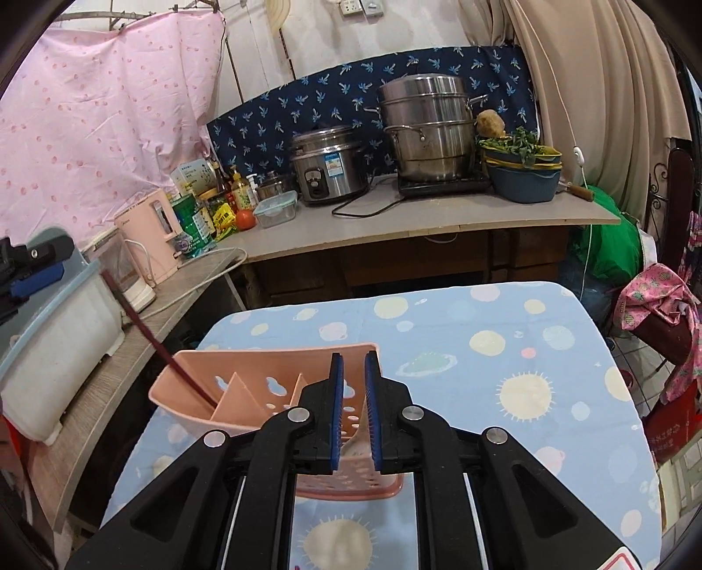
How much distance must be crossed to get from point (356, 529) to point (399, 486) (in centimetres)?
5.6

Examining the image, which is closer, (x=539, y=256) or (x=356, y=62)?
(x=539, y=256)

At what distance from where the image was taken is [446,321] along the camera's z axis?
1.204 ft

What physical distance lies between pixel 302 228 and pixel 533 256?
68.3cm

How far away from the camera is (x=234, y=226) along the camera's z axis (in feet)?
2.956

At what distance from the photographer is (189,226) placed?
74.4 cm

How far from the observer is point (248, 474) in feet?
0.158

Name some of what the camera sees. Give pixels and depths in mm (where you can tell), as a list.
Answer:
- chopstick (153, 342)
- holder (263, 386): 209 mm

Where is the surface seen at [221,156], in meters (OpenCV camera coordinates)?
(-0.638, -0.674, 1.090)

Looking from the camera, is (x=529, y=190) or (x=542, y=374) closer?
(x=542, y=374)

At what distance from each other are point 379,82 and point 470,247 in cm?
74.1

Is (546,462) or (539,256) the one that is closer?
(546,462)

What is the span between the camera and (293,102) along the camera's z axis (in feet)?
2.975

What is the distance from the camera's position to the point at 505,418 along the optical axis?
0.223 metres

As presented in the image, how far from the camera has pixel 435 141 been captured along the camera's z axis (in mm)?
634

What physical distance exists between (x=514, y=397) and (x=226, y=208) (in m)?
1.063

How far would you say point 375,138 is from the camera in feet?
3.227

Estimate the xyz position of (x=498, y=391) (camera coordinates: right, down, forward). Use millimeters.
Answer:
(159, 105, 253)
